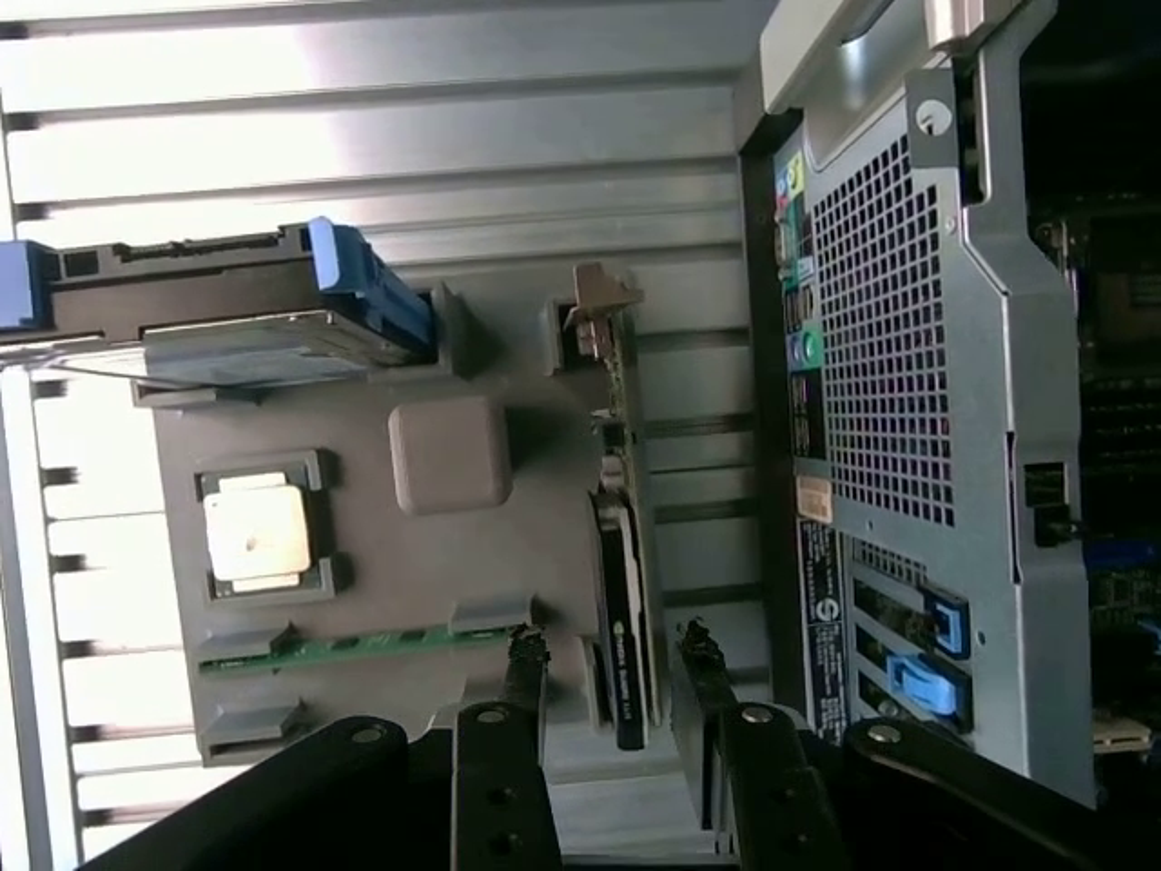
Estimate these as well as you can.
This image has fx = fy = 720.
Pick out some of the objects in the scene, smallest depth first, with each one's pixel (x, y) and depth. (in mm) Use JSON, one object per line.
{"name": "silver computer case", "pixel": [947, 463], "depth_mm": 191}
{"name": "green RAM stick", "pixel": [291, 652], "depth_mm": 303}
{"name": "CPU processor", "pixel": [269, 538], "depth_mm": 303}
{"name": "gray parts tray", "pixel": [407, 572], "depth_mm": 322}

